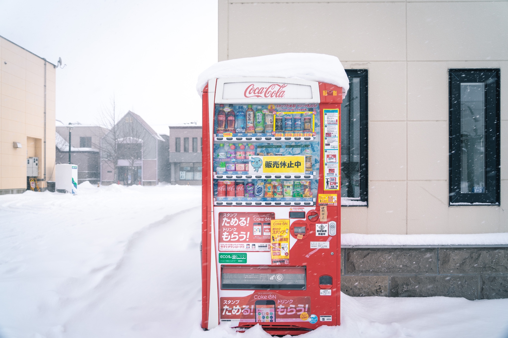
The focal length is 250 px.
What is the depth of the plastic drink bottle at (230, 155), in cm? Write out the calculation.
Edge pixels: (231, 143), (230, 171)
Physical size ≈ 28.6 cm
Size in the image = √((231 - 230)² + (171 - 143)²) = 28 px
Depth = focal length × physical size / size in the image = 250 × 28.6 / 28 = 255.4 cm
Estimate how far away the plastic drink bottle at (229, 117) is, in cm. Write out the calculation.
Edge pixels: (230, 104), (233, 133)
Physical size ≈ 30.1 cm
Size in the image = √((233 - 230)² + (133 - 104)²) = 29 px
Depth = focal length × physical size / size in the image = 250 × 30.1 / 29 = 259.5 cm
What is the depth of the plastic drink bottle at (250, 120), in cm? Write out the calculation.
Edge pixels: (250, 104), (250, 133)
Physical size ≈ 29.7 cm
Size in the image = 133 - 104 = 29 px
Depth = focal length × physical size / size in the image = 250 × 29.7 / 29 = 256.0 cm
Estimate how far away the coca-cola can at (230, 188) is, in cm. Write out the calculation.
Edge pixels: (229, 180), (230, 196)
Physical size ≈ 16.7 cm
Size in the image = √((230 - 229)² + (196 - 180)²) = 16 px
Depth = focal length × physical size / size in the image = 250 × 16.7 / 16 = 260.9 cm
